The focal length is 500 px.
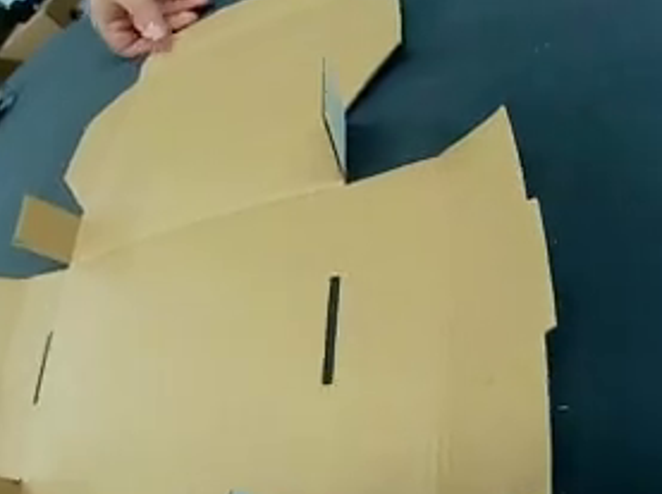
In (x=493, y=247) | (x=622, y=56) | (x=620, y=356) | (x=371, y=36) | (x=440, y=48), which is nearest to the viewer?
(x=620, y=356)

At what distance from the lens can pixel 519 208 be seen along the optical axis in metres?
0.179

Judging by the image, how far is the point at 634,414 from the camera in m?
0.129

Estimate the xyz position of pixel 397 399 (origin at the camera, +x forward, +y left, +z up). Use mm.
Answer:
(163, -23, -51)

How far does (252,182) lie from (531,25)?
169mm

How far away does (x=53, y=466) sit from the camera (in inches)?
8.68

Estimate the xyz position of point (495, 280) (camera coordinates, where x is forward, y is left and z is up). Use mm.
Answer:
(169, -57, -10)

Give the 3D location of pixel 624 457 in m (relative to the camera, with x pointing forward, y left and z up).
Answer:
(0.124, -0.090, -0.059)

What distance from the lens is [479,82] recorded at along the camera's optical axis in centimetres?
22.5

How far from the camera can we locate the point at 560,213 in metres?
0.175

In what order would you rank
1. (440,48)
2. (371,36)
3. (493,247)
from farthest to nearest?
(371,36) → (440,48) → (493,247)

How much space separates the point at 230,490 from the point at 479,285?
0.392 feet

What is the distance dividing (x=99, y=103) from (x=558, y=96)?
14.89 inches

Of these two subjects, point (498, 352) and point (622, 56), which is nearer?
point (498, 352)

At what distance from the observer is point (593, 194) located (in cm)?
17.3

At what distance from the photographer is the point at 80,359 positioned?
0.249 meters

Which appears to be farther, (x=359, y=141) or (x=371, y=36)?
(x=371, y=36)

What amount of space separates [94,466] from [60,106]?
412 mm

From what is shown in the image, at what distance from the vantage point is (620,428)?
0.129m

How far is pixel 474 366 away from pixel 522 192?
70mm

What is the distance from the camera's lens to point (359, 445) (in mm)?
160

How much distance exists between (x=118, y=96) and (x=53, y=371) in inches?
9.82

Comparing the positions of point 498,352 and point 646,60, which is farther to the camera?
point 646,60
